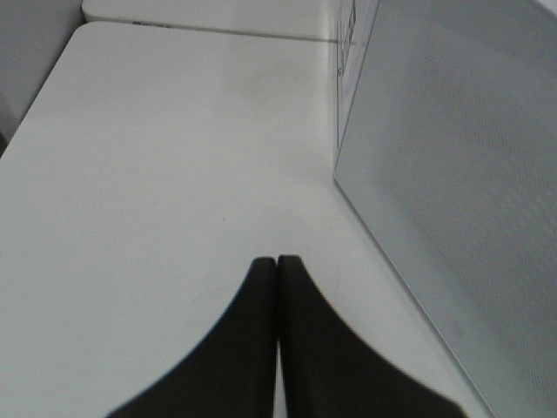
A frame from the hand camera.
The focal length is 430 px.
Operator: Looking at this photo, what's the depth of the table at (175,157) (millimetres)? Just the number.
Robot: 460
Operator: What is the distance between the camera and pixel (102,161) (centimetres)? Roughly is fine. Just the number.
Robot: 45
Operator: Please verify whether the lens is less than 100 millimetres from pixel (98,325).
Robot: no
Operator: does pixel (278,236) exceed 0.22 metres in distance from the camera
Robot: yes
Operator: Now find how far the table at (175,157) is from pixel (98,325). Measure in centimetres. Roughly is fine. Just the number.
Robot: 18
